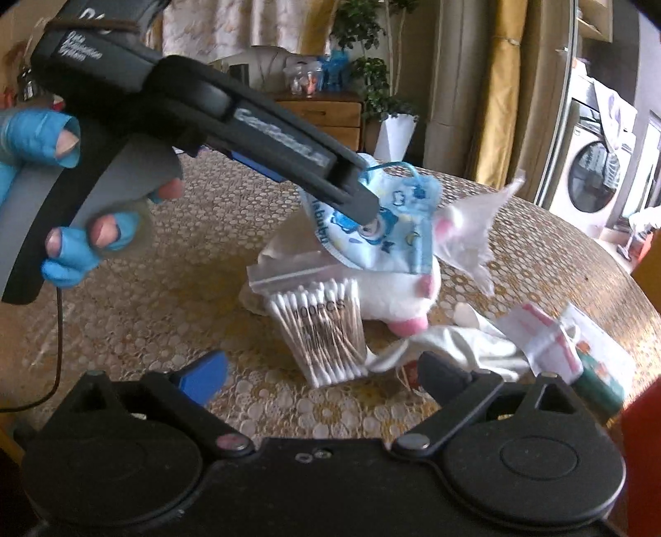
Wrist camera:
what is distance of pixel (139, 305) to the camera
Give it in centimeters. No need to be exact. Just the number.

28

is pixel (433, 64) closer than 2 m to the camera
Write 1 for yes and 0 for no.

1

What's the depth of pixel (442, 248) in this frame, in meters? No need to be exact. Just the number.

0.21

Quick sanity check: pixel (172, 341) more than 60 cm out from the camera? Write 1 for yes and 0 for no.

0

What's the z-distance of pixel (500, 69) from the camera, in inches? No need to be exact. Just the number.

40

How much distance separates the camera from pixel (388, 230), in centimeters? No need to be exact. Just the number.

21

